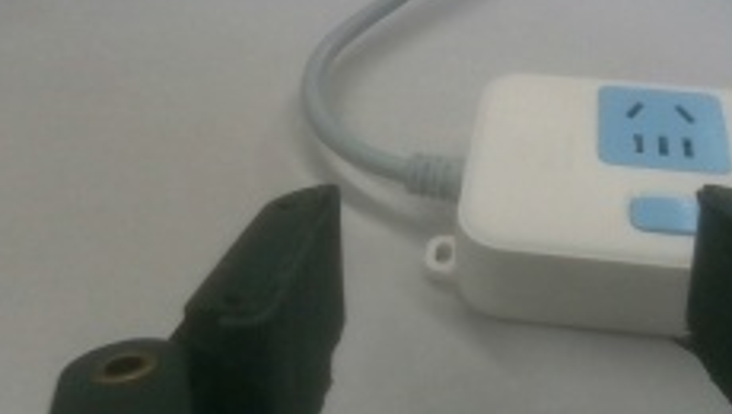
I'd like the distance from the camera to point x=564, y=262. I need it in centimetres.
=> 15.3 cm or so.
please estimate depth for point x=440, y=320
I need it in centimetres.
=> Maybe 17.9 cm.
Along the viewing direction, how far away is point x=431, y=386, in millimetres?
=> Depth: 166 mm.
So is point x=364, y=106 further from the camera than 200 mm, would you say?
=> Yes.
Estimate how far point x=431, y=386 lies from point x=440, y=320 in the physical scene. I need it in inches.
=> Roughly 0.8 in.
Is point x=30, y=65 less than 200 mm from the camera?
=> No.
